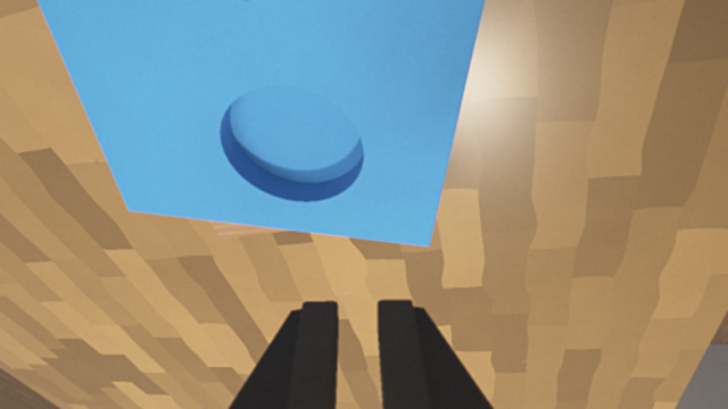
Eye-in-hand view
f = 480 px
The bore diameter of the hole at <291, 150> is 4.9 centimeters.
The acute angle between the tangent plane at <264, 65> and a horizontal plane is 0 degrees.
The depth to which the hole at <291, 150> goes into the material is 1.1 centimeters.
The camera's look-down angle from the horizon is 45 degrees.
